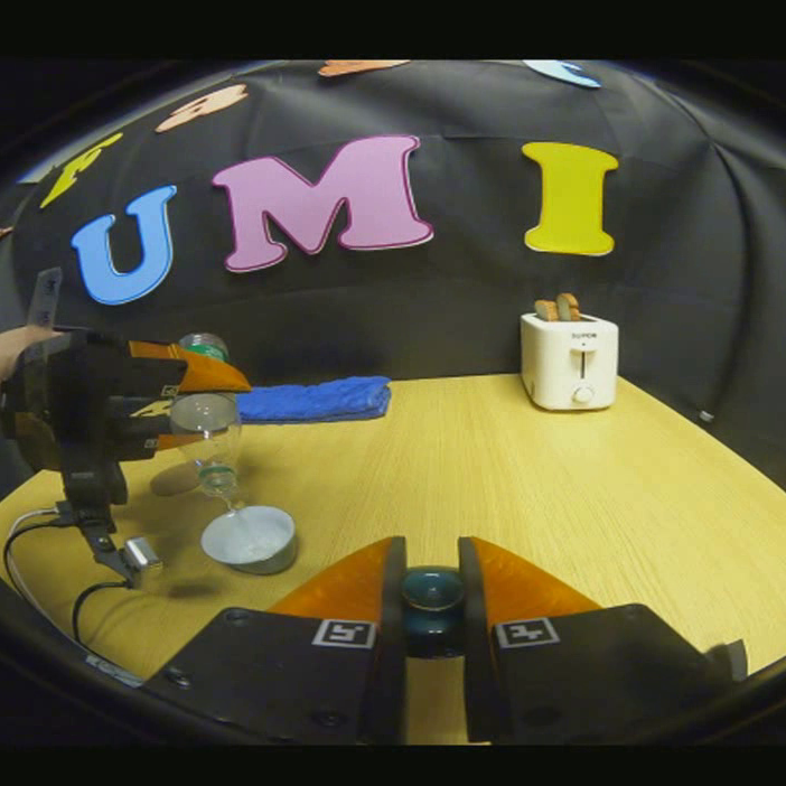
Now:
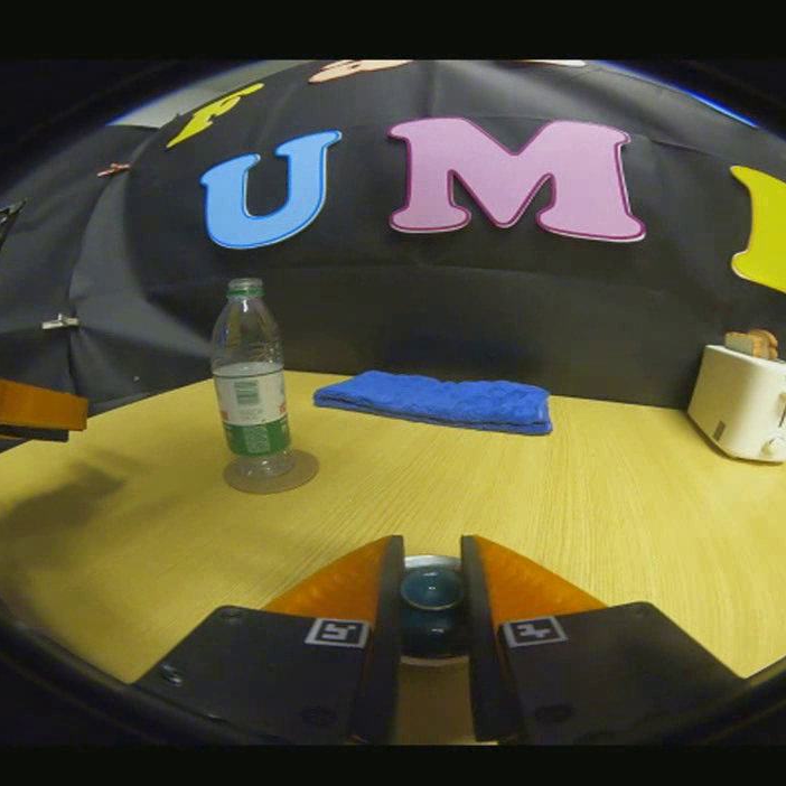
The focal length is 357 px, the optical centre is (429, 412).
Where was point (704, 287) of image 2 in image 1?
[504, 266]
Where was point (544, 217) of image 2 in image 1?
[344, 238]
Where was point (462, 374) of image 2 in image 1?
[317, 377]
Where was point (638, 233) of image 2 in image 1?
[427, 234]
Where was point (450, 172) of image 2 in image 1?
[264, 213]
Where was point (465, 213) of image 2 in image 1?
[281, 247]
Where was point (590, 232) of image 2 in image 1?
[385, 242]
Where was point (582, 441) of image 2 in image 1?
[414, 417]
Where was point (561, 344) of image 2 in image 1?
[389, 338]
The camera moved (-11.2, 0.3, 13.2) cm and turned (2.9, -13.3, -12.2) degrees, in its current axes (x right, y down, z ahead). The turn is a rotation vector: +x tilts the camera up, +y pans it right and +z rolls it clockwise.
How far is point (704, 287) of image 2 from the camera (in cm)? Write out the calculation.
Match in image 1: (504, 266)
Lens distortion: too large to triangulate
Depth by eye ≈ 42.7 cm
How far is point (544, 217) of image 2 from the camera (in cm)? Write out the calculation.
Match in image 1: (344, 238)
Lens distortion: too large to triangulate
Depth by eye ≈ 45.8 cm
